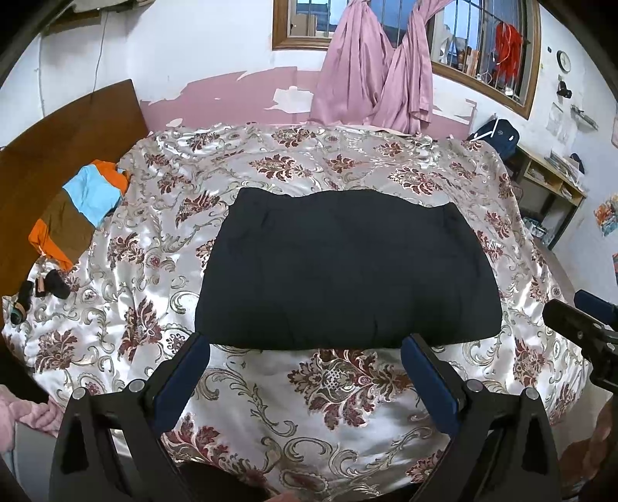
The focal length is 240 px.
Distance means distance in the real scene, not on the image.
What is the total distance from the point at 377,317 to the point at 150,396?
0.970ft

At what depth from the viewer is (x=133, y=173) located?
803 mm

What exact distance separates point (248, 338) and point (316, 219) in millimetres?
217

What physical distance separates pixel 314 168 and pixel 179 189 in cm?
46.8

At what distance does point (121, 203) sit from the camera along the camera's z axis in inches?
26.38

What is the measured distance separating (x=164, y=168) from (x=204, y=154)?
0.20m

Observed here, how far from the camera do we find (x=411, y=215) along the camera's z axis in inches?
16.08

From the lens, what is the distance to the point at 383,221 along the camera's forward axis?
38.6 cm

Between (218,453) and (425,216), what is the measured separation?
0.54m

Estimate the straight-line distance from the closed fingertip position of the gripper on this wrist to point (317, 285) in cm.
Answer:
19.5

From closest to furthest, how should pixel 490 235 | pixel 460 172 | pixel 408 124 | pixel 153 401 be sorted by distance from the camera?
pixel 153 401
pixel 490 235
pixel 460 172
pixel 408 124

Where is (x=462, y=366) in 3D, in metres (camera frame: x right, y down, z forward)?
(0.283, 0.176, 0.335)

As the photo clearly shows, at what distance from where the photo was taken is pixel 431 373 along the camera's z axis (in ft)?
0.26

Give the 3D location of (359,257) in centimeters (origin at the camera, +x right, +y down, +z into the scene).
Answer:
(7.9, -1.7, 34.5)

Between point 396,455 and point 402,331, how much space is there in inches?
8.67

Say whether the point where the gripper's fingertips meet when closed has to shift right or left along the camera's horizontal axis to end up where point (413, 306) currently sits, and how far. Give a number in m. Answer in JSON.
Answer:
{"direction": "right", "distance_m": 0.157}

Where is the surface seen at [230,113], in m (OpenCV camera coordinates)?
(-0.434, -0.905, 1.120)

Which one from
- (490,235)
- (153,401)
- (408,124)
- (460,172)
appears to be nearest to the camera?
(153,401)

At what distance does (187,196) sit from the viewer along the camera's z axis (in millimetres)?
660

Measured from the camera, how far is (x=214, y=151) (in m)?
0.93

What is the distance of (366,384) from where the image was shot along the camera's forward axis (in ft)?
1.08

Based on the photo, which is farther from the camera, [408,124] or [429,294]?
[408,124]

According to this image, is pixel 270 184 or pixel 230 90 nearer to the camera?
pixel 270 184

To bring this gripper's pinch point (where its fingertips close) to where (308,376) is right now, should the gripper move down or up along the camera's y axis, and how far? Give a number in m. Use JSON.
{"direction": "down", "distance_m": 0.135}

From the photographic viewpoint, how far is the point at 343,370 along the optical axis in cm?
35.0

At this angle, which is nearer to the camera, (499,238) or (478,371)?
(478,371)

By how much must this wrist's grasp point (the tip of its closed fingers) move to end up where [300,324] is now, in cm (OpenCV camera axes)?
(-0.7, 4.0, 18.1)
